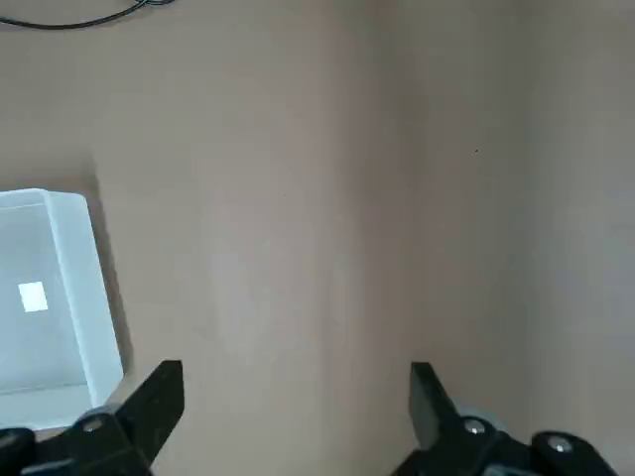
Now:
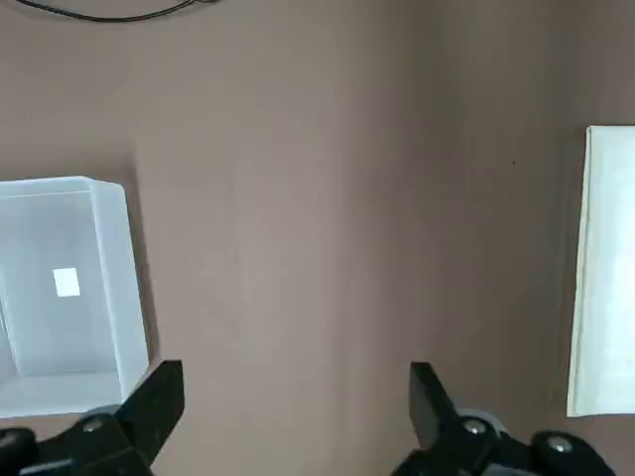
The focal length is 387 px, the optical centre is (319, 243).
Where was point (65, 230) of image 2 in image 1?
[29, 243]
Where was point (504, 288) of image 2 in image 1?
[483, 284]
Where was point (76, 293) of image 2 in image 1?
[44, 307]
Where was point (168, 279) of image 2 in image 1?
[137, 289]
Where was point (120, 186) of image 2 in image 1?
[81, 196]
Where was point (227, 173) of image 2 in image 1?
[192, 177]
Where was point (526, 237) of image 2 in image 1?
[503, 231]
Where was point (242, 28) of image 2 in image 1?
[200, 28]
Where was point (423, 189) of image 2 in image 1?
[394, 186]
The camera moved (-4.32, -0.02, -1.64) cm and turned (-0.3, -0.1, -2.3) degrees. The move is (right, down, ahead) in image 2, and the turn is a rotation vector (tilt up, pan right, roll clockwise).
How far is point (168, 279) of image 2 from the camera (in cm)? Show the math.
Same point in image 1: (137, 289)
Lens distortion: small
Without the rotation = (137, 289) rotated by (0.3, 0.1, 2.3) degrees = (136, 280)
Disparity in x = 136 - 168 = -32 px
Pixels from centre = 136 - 319 = -183 px
Depth = (focal length · move right - pixels from centre · move ahead) / disparity = (387 · (-4.32) - (-183) · (-1.64)) / (-32) = (-1671.84 - 300.12) / (-32) = -1971.96 / (-32) = 61.6 cm
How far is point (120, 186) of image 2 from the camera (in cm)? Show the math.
Same point in image 1: (81, 196)
Lens distortion: small
Without the rotation = (81, 196) rotated by (0.3, 0.1, 2.3) degrees = (84, 184)
Disparity in x = 84 - 120 = -36 px
Pixels from centre = 84 - 319 = -235 px
Depth = (focal length · move right - pixels from centre · move ahead) / disparity = (387 · (-4.32) - (-235) · (-1.64)) / (-36) = (-1671.84 - 385.4) / (-36) = -2057.24 / (-36) = 57.1 cm
